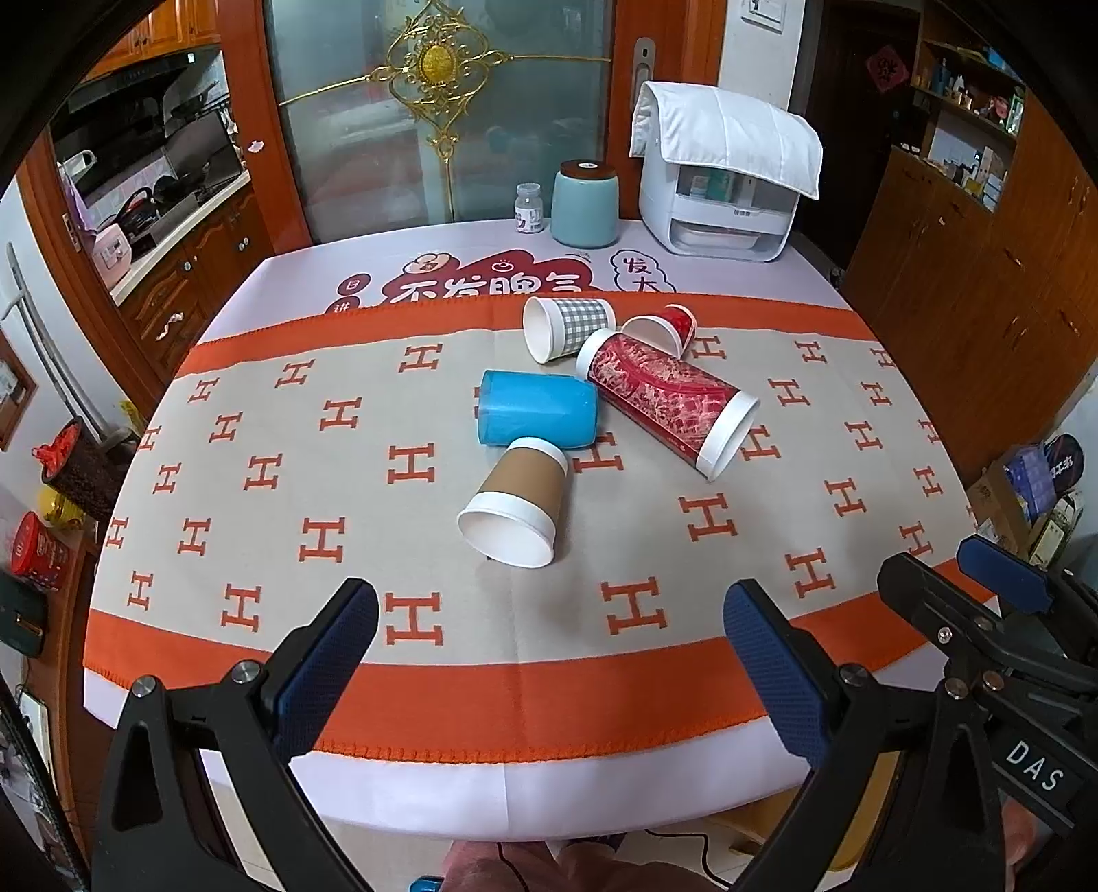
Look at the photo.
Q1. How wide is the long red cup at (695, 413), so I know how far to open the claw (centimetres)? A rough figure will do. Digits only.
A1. 7

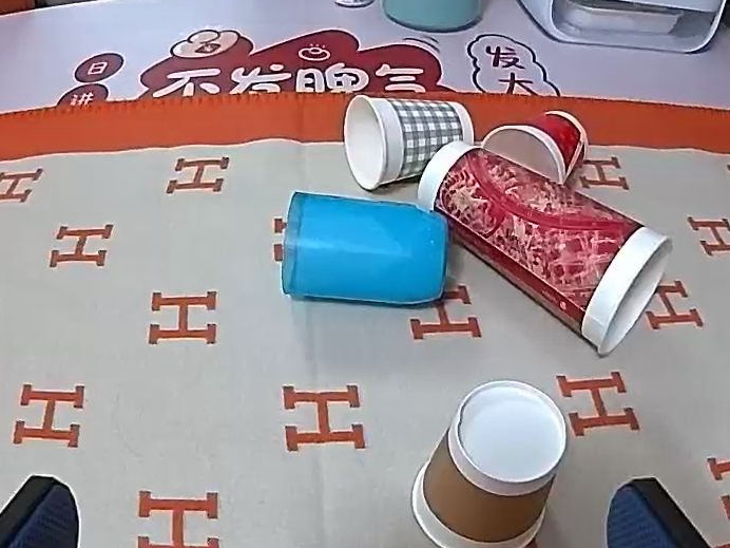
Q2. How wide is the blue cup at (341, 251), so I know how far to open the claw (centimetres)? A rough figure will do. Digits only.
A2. 7

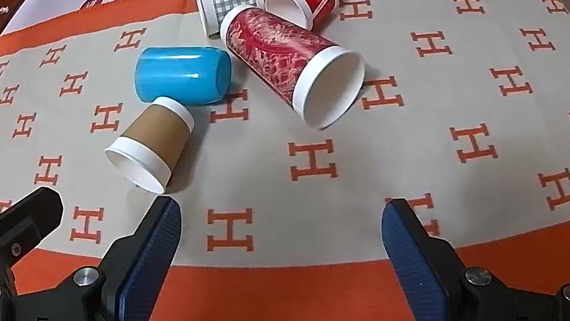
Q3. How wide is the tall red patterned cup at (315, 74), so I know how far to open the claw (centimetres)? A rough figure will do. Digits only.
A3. 8

